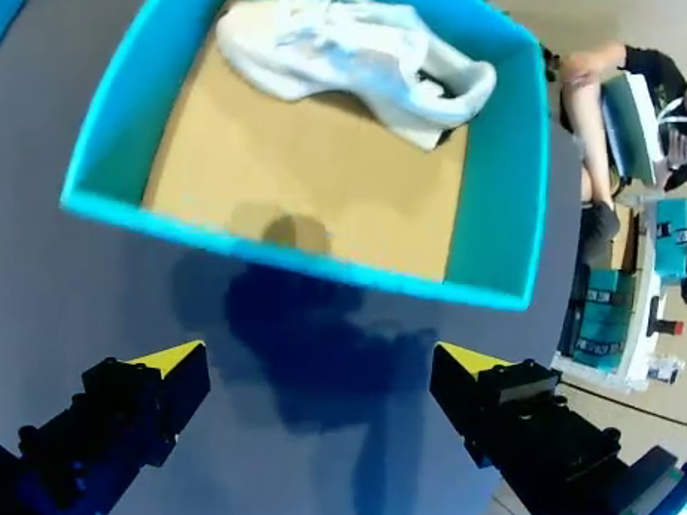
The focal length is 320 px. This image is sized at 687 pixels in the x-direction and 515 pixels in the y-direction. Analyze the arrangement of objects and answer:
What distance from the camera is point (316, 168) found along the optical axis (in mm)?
321

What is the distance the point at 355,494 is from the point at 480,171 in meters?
0.475

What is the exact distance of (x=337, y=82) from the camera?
0.867ft

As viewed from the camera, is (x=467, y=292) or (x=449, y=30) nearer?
(x=467, y=292)

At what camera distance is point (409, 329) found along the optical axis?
369mm

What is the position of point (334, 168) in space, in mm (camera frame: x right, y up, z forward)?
(-9, 95, 326)

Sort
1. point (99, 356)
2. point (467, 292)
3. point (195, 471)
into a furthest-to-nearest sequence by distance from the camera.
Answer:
1. point (195, 471)
2. point (99, 356)
3. point (467, 292)

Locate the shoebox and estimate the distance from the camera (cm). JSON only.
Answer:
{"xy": [273, 247], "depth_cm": 18.1}

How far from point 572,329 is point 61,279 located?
1.638 metres

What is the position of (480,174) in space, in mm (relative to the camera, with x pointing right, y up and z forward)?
(165, 95, 340)

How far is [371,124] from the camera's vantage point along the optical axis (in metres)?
0.336

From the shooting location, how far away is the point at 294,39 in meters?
0.226

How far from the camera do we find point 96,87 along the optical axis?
24.2 cm

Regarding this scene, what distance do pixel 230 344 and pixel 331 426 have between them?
0.532ft

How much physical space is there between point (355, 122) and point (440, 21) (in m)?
0.164

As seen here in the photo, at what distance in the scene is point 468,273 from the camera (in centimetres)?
32.9

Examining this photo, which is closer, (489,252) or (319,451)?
(489,252)

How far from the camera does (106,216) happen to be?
0.487 ft
